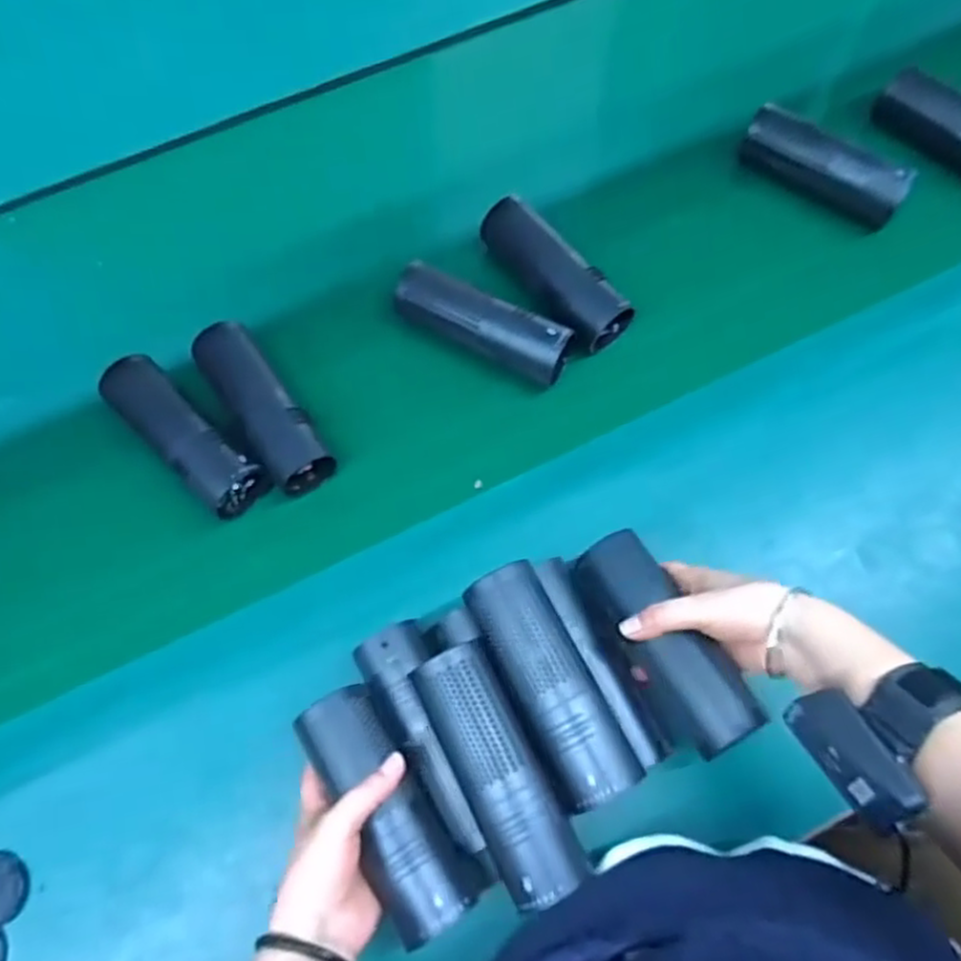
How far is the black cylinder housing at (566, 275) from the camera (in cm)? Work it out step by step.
Endpoints: (489, 209), (618, 337)
Physical span ~ 16.8 cm
Span in the image = sqrt((618 - 489)**2 + (337 - 209)**2) = 182 px
Focal length ~ 730 px
Distance from the camera = focal length * physical span / span in the image = 730 * 16.8 / 182 = 67.4 cm
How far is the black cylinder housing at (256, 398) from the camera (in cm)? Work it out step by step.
Endpoints: (208, 326), (316, 488)
Physical span ~ 16.8 cm
Span in the image = sqrt((316 - 208)**2 + (488 - 326)**2) = 195 px
Distance from the camera = focal length * physical span / span in the image = 730 * 16.8 / 195 = 62.9 cm
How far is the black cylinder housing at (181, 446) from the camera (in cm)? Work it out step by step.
Endpoints: (111, 365), (251, 504)
Physical span ~ 17.0 cm
Span in the image = sqrt((251 - 111)**2 + (504 - 365)**2) = 197 px
Distance from the camera = focal length * physical span / span in the image = 730 * 17.0 / 197 = 63.0 cm
